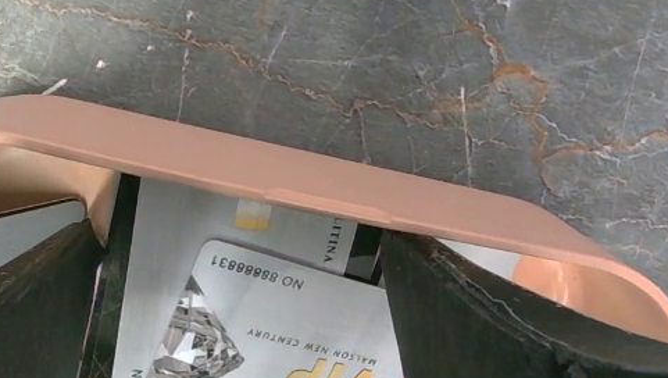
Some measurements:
<question>From the camera, how far is the spot at pixel (570, 168)? [inches]</question>
<answer>6.8</answer>
<question>From the camera, how far is the spot at pixel (57, 89)? [inches]</question>
<answer>5.4</answer>
<question>From the camera, how far is the spot at pixel (53, 122)? [inches]</question>
<answer>4.5</answer>
<question>From the camera, how far is the spot at pixel (657, 20)? [inches]</question>
<answer>6.4</answer>
<question>From the camera, how far is the spot at pixel (64, 171)? [inches]</question>
<answer>5.5</answer>
